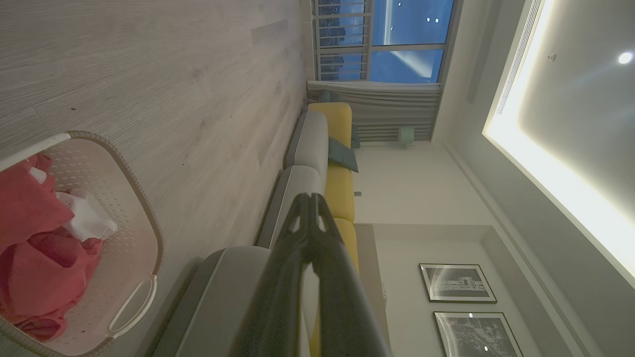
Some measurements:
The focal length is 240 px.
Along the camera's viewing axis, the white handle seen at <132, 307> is 0.40 meters out.
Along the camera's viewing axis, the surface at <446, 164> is 3.55 meters out.
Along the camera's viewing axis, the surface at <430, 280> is 2.37 meters out.
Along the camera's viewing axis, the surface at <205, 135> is 0.92 meters out.
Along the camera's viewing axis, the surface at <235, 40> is 1.19 meters out.
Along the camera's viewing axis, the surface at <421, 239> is 2.76 meters out.
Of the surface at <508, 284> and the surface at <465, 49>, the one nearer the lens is the surface at <508, 284>.
